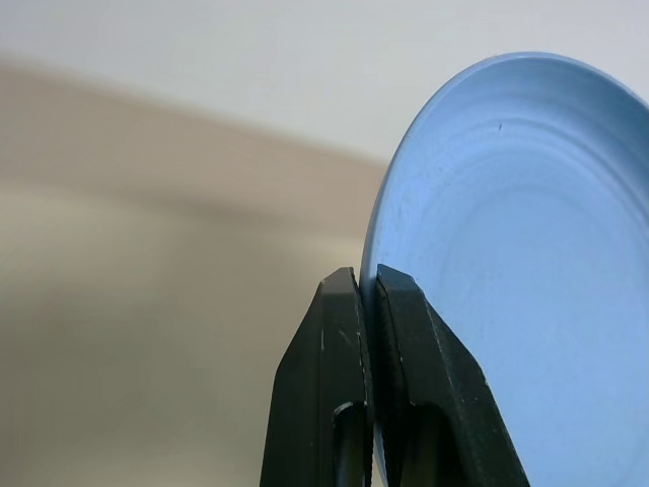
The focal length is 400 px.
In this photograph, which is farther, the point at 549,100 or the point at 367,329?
the point at 549,100

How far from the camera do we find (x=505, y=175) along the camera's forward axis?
0.493 ft

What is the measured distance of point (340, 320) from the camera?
74mm

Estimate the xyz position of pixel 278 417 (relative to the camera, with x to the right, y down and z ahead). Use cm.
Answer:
(-0.7, 2.7, 6.2)

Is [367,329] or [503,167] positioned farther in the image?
[503,167]

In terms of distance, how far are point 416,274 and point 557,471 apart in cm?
8.2

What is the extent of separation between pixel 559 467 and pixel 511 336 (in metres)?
0.045

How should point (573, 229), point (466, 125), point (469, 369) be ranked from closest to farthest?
point (469, 369) < point (466, 125) < point (573, 229)

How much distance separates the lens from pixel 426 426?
0.062 metres

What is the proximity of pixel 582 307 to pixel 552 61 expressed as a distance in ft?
0.304

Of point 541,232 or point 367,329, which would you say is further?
point 541,232

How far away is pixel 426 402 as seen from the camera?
0.200 ft

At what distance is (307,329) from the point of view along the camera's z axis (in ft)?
0.243

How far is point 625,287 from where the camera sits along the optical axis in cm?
16.8

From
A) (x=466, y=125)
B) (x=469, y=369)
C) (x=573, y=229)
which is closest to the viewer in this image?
(x=469, y=369)

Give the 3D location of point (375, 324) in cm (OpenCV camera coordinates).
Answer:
(1.0, 1.6, 8.2)

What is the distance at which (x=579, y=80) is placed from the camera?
15.1 cm

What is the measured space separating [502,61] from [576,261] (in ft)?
0.273

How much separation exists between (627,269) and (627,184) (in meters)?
0.038

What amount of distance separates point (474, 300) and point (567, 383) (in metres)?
0.049

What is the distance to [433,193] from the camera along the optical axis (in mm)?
130

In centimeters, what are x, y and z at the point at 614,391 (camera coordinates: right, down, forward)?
(10.8, 5.5, 14.8)

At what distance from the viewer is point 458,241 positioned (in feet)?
0.439
